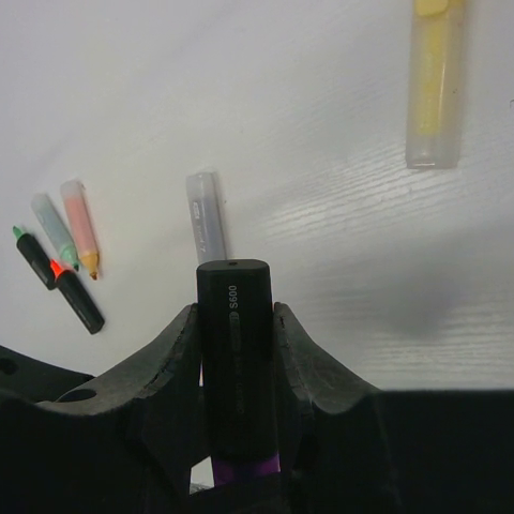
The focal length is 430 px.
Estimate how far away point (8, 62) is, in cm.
47.8
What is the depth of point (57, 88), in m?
0.429
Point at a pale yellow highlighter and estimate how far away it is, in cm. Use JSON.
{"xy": [434, 138], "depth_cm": 21.6}
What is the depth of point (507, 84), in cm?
20.3
